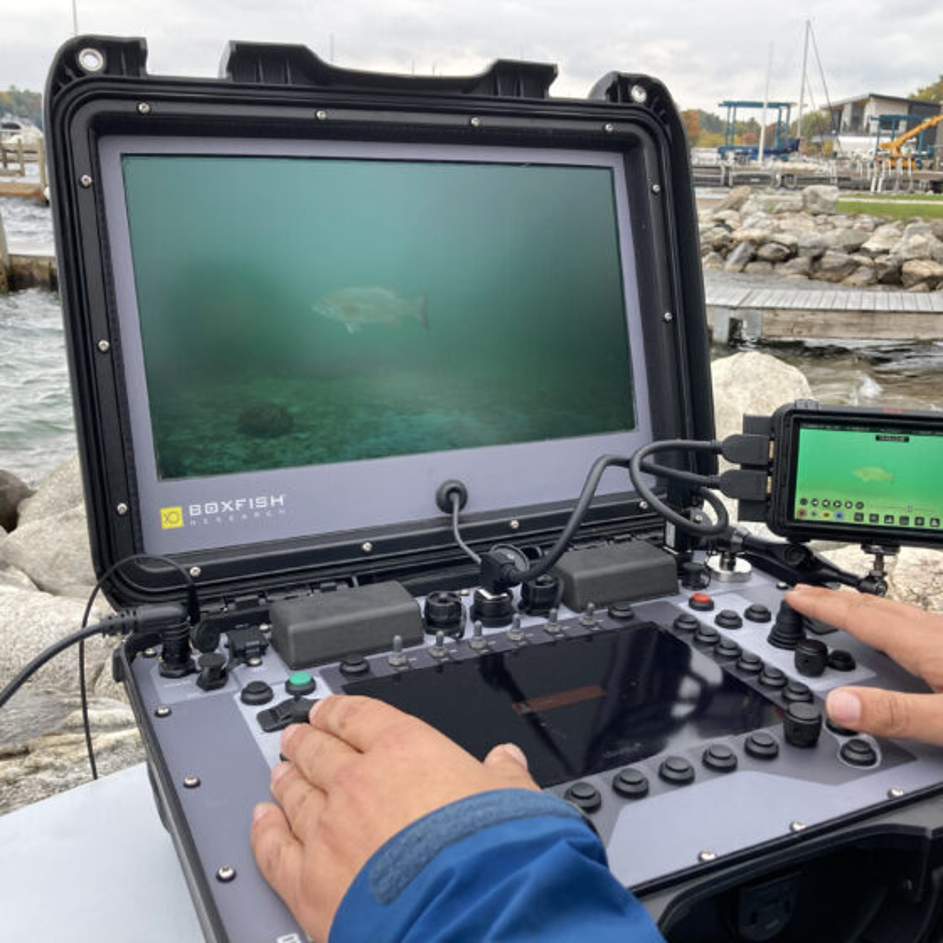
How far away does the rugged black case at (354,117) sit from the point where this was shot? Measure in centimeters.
91.9 cm.
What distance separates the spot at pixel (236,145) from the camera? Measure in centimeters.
90.8 cm.
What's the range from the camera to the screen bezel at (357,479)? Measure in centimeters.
95.7 cm.
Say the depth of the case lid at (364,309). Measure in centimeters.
95.6 cm.
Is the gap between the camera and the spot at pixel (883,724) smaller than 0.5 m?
No.
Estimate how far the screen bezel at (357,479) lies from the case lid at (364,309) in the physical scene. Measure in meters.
0.122 m.
